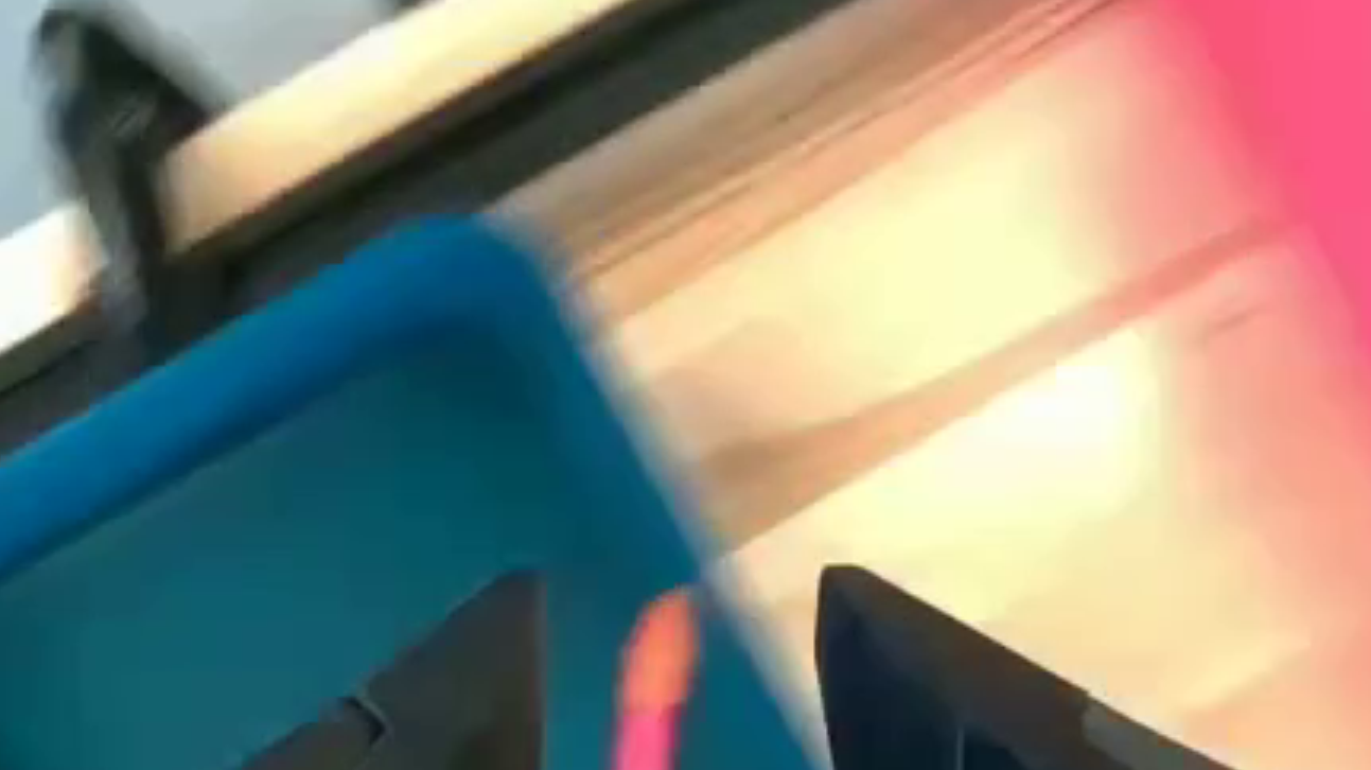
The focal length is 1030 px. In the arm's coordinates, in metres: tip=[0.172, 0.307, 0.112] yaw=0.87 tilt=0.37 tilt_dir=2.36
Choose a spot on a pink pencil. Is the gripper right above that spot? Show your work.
Pink pencil: at (656, 669)
Where the gripper would land: (638, 537)
Error right in the picture ≈ 0.004 m
Error up in the picture ≈ -0.028 m
Picture right, in the arm's axes = (cos(yaw), sin(yaw)) = (cos(0.87), sin(0.87)) = (0.645, 0.764)
Picture up, in the arm's axes = (-sin(yaw), cos(yaw)) = (-0.764, 0.645)
Move = error right * picture right + error up * picture up = 0.004 * (0.645, 0.764) + (-0.028) * (-0.764, 0.645) = (0.024, -0.015) m
Goal = tip + move = (0.172, 0.307) + (0.024, -0.015) = (0.196, 0.292) m
Distance to move = sqrt(0.024^2 + (-0.015)^2) = 0.028 m
Lined up (within 0.02 m)? 0.028 >= 0.02, so no
